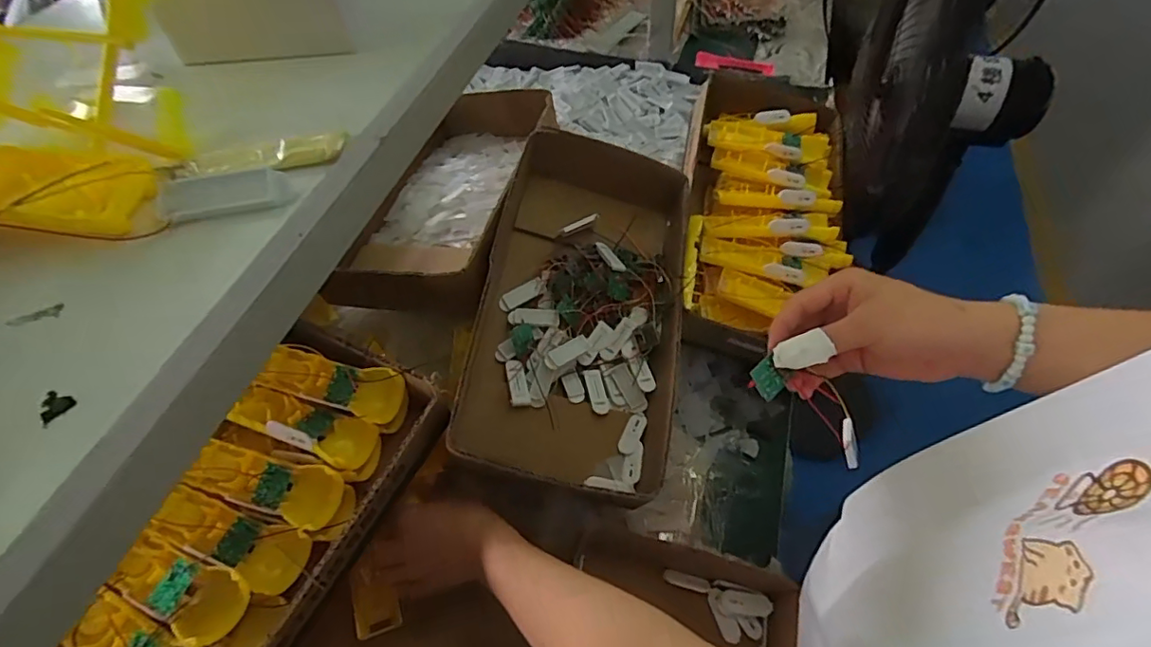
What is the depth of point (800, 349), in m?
0.380
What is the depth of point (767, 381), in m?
0.386
